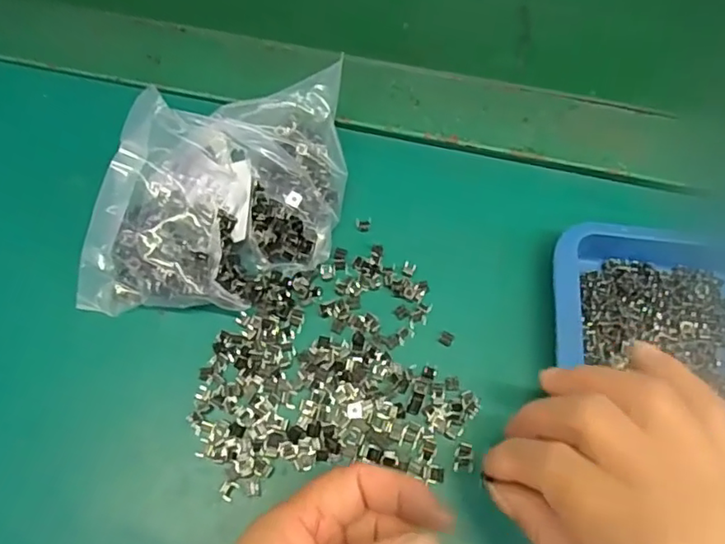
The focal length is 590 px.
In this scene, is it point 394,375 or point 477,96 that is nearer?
point 394,375

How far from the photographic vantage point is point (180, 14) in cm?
102.1

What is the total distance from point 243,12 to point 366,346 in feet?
3.09

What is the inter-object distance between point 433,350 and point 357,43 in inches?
39.49

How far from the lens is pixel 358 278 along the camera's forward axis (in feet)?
1.06

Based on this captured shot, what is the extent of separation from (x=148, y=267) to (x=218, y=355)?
0.06 meters

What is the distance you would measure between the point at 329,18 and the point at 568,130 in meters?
0.90

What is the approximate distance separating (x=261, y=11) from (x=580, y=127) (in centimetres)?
87.9

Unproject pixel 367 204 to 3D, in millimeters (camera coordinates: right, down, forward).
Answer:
(3, -39, 342)

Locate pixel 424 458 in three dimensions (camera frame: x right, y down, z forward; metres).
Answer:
(0.030, 0.090, 0.288)

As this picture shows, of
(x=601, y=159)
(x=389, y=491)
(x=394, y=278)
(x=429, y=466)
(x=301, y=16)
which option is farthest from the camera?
(x=301, y=16)

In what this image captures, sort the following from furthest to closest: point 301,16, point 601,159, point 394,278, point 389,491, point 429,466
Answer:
1. point 301,16
2. point 601,159
3. point 394,278
4. point 429,466
5. point 389,491

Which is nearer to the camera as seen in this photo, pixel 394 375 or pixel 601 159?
pixel 394 375

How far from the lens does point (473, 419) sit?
0.976 feet

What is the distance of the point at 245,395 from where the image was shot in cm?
29.4

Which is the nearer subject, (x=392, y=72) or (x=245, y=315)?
(x=245, y=315)

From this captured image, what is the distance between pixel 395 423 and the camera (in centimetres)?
29.4

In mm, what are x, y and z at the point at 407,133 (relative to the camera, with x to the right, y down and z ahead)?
(27, -83, 359)

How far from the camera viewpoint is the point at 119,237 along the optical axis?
0.970ft

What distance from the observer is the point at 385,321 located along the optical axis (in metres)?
0.32

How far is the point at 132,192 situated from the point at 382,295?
138 millimetres

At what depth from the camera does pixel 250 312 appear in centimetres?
30.8

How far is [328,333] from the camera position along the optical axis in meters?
0.31
